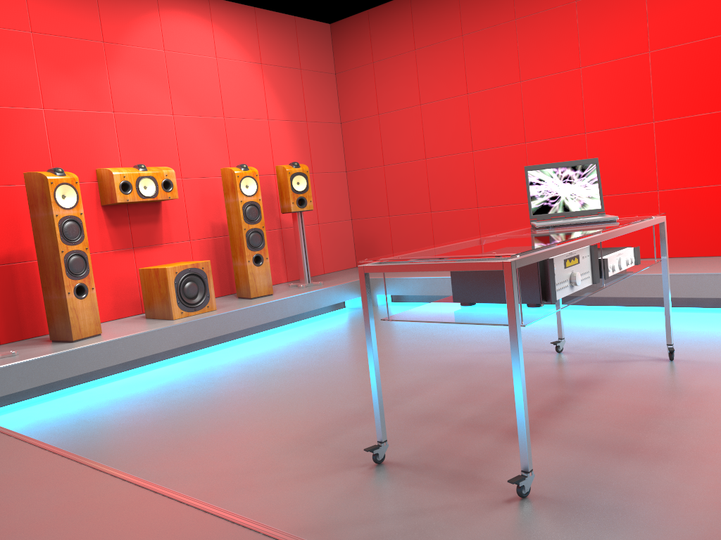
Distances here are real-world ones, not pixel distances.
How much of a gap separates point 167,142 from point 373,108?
84.3 inches

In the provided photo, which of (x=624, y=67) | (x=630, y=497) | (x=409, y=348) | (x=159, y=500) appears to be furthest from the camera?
(x=624, y=67)

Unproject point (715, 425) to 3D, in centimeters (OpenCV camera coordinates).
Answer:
(120, 53, 212)

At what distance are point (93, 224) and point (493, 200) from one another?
3.24m

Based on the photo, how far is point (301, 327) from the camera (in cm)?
482

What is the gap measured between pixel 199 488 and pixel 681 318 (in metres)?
2.99

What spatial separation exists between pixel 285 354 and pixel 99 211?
176 centimetres

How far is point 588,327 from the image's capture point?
3769mm

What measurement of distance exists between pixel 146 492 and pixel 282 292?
142 inches

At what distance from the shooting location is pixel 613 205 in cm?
481

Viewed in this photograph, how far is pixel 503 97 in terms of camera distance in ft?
17.2

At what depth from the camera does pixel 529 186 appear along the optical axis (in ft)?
9.75

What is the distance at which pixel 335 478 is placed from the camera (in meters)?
2.03

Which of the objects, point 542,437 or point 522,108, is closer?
point 542,437

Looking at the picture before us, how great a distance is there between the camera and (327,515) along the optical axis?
1.79m

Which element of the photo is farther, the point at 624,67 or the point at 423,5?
the point at 423,5

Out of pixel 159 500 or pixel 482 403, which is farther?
pixel 482 403

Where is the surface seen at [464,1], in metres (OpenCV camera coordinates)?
(0.89, -2.31, 5.36)

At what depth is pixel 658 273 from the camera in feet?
12.9

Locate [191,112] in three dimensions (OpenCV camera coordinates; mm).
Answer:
(-1369, -1277, 5067)

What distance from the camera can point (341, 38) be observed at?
6270 millimetres

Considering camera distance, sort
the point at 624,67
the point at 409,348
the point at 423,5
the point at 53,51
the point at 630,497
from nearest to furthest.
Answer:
the point at 630,497, the point at 409,348, the point at 53,51, the point at 624,67, the point at 423,5

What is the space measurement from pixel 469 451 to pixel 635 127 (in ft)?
11.3
